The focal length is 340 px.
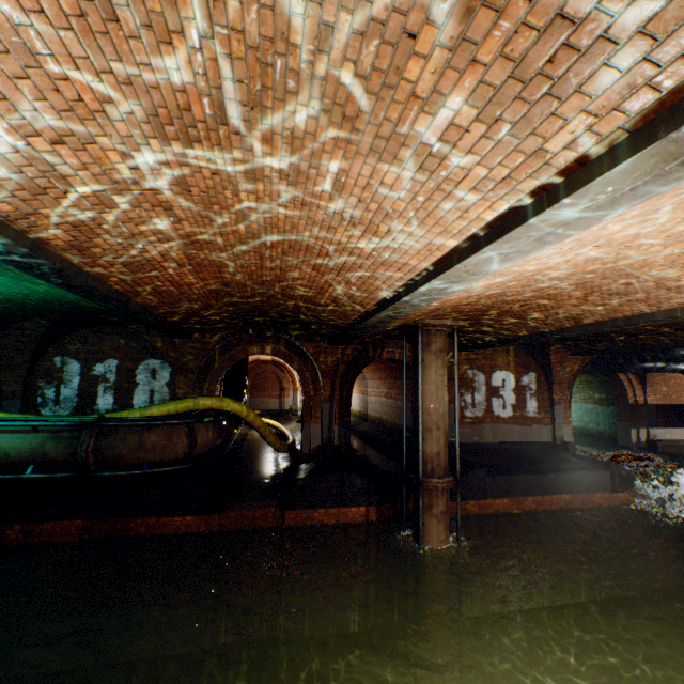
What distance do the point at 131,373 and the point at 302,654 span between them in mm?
9941

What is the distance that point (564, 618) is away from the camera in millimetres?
11180

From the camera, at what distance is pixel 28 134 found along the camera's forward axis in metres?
2.32

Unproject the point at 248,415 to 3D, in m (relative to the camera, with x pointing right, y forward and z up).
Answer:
(-3.04, 11.12, -2.38)

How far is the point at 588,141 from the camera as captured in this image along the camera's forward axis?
2.05 m

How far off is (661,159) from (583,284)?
458cm

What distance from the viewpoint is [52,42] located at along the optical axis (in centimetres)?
177

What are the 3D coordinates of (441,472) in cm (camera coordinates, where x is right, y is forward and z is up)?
(267, 913, -350)

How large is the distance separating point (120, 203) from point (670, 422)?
73.6ft

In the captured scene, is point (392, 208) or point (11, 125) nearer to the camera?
point (11, 125)

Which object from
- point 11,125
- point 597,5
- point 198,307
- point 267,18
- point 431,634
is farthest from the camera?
point 431,634

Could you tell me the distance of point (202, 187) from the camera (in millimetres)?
3174

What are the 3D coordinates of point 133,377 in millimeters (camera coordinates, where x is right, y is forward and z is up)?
(-7102, 11625, -1217)

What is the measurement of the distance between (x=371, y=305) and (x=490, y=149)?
4225mm

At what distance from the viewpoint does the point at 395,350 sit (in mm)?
13578

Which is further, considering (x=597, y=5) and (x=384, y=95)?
(x=384, y=95)

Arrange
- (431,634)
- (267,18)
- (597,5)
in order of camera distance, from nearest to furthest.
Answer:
(597,5) → (267,18) → (431,634)

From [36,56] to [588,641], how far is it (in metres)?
16.7

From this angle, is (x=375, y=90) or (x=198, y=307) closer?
(x=375, y=90)

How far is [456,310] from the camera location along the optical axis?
320 inches

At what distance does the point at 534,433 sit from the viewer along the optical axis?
574 inches

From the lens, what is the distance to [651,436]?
1561 cm

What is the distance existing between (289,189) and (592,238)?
3364 millimetres
